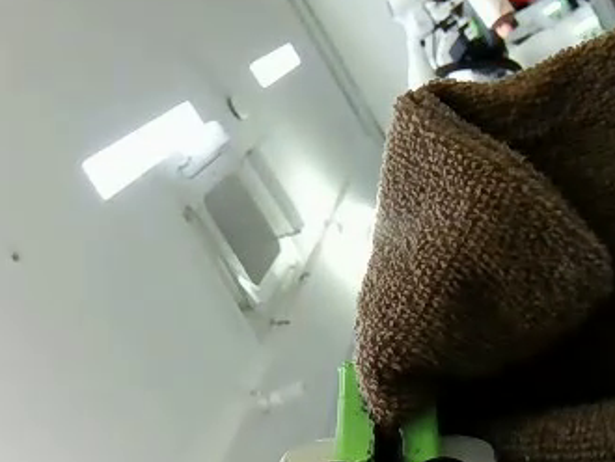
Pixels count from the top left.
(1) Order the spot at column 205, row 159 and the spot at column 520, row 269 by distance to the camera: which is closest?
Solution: spot at column 520, row 269
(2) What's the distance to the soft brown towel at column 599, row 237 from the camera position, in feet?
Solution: 0.4
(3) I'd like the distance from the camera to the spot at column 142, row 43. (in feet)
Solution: 10.6
